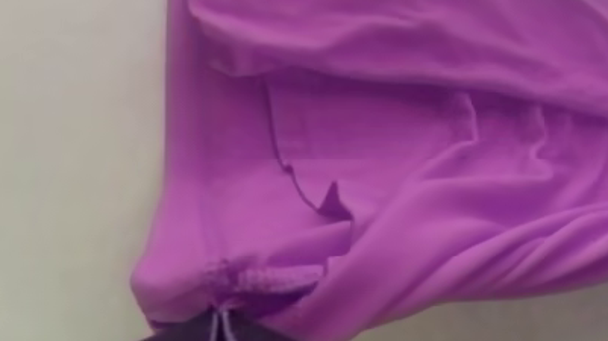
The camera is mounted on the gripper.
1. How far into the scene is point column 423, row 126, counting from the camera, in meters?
0.293
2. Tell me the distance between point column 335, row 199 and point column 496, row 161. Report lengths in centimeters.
10.7
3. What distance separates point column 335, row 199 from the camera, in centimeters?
25.8
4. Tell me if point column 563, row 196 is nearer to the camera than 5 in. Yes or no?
No
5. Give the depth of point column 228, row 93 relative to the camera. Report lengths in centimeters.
26.7
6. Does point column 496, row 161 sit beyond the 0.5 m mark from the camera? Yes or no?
No
